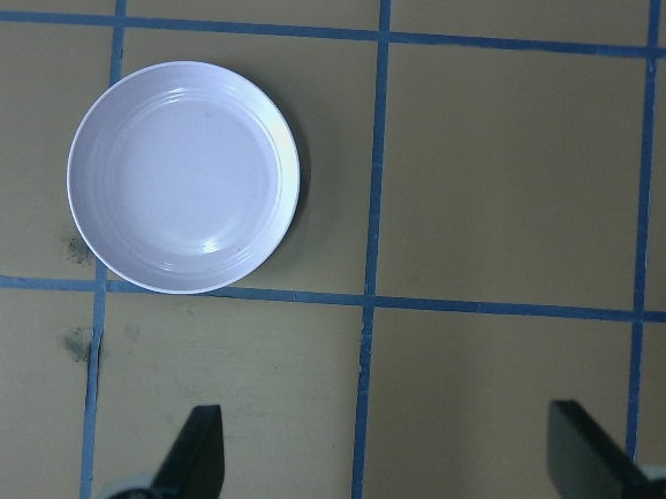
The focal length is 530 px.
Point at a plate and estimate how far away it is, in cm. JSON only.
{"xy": [183, 176], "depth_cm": 47.4}
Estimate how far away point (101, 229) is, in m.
0.461
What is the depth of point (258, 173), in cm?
47.3
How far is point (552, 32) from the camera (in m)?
0.479
